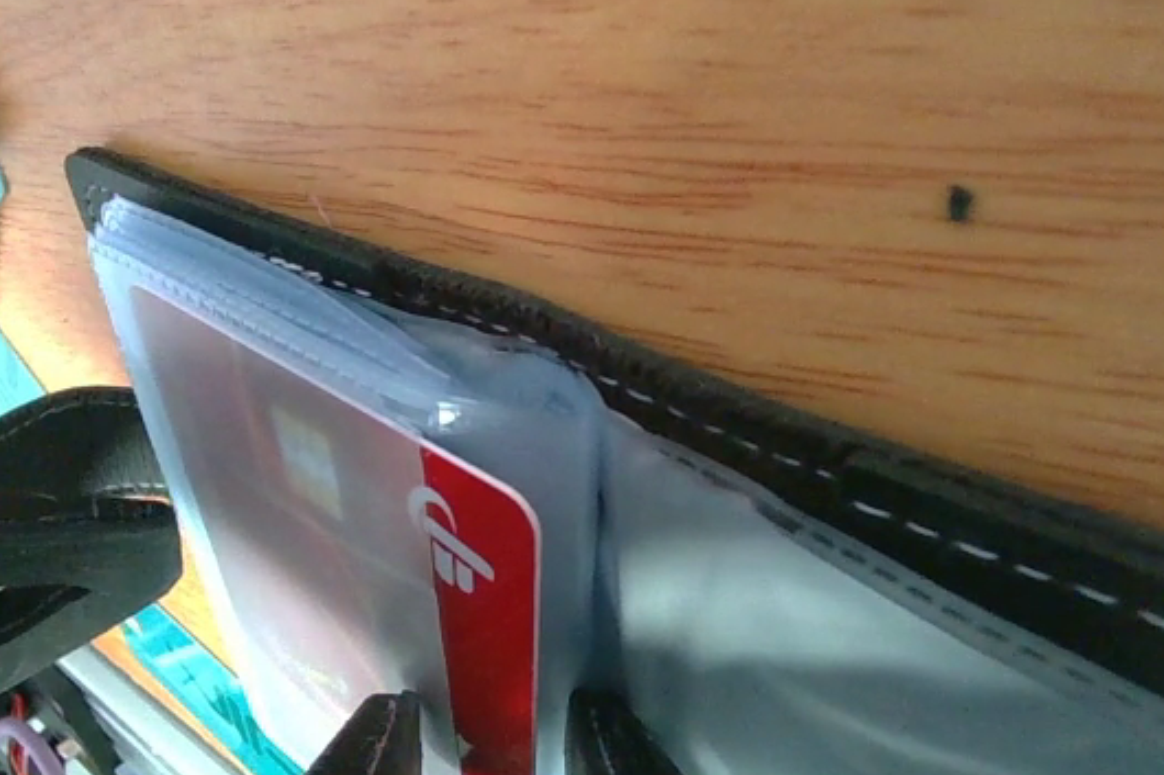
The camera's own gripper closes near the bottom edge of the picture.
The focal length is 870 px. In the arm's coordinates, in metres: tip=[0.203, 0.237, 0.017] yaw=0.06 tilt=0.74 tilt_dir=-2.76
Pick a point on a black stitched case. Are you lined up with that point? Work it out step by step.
Black stitched case: pixel (1101, 587)
Spot straight below the gripper: (493, 738)
Offset right in the picture ≈ 0.040 m
Offset up in the picture ≈ 0.050 m
Picture right, in the arm's axes = (cos(yaw), sin(yaw)) = (cos(0.06), sin(0.06)) = (0.998, 0.060)
Picture up, in the arm's axes = (-sin(yaw), cos(yaw)) = (-0.060, 0.998)
Move = offset right × picture right + offset up × picture up = 0.040 × (0.998, 0.060) + 0.050 × (-0.060, 0.998) = (0.037, 0.052) m
New position = tip + move = (0.203, 0.237) + (0.037, 0.052) = (0.240, 0.289) m
Distance to move = √(0.037² + 0.052²) = 0.064 m
Lined up (within 0.02 m)? 0.064 ≥ 0.02, so no
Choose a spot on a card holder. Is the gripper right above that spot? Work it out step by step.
Card holder: pixel (916, 670)
Spot straight below the gripper: (493, 738)
Offset right in the picture ≈ 0.034 m
Offset up in the picture ≈ 0.040 m
Picture right, in the arm's axes = (cos(yaw), sin(yaw)) = (cos(0.06), sin(0.06)) = (0.998, 0.060)
Picture up, in the arm's axes = (-sin(yaw), cos(yaw)) = (-0.060, 0.998)
Move = offset right × picture right + offset up × picture up = 0.034 × (0.998, 0.060) + 0.040 × (-0.060, 0.998) = (0.032, 0.042) m
New position = tip + move = (0.203, 0.237) + (0.032, 0.042) = (0.235, 0.279) m
Distance to move = √(0.032² + 0.042²) = 0.053 m
Lined up (within 0.02 m)? 0.053 ≥ 0.02, so no
